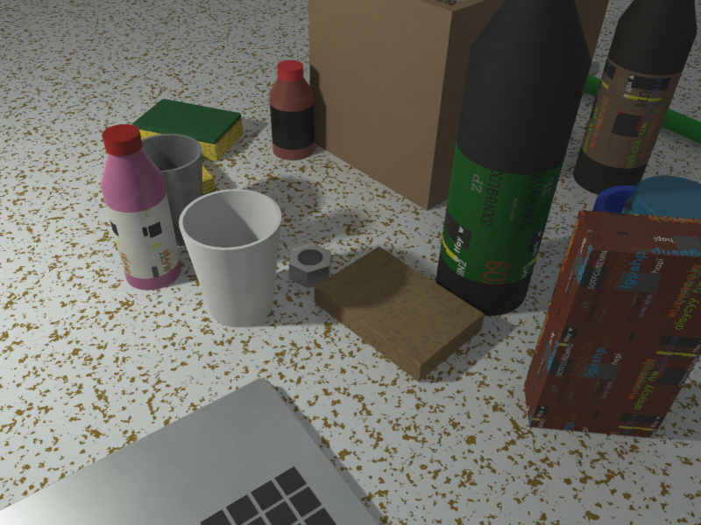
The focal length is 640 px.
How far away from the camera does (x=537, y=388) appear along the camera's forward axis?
0.487 meters

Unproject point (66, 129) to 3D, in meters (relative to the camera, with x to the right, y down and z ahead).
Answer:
(-0.370, -0.174, 0.836)

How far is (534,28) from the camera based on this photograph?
1.434 ft

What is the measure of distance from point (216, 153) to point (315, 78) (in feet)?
0.486

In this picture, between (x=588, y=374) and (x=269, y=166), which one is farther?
(x=269, y=166)

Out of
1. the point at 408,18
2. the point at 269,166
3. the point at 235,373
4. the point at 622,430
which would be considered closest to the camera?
the point at 622,430

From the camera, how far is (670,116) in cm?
85.6

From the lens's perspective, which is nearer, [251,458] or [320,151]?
[251,458]

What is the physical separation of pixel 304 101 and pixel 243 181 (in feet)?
0.386

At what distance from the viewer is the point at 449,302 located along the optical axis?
1.893ft

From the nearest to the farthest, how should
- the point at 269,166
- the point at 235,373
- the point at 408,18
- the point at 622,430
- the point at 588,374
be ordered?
the point at 588,374, the point at 622,430, the point at 235,373, the point at 408,18, the point at 269,166

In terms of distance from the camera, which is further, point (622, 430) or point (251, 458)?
point (622, 430)

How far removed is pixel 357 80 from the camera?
708mm

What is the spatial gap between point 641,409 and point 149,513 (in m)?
0.358

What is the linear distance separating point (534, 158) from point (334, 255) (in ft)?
0.793

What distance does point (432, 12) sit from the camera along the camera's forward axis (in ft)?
1.940

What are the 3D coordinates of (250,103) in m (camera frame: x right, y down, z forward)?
(-0.141, -0.223, 0.901)

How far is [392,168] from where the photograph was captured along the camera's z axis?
0.731 metres

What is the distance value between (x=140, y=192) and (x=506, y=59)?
1.024ft

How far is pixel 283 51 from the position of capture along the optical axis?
1041mm

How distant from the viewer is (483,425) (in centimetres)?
50.4

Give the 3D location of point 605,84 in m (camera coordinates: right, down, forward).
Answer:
(0.273, -0.191, 0.688)

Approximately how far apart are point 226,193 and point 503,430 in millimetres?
304
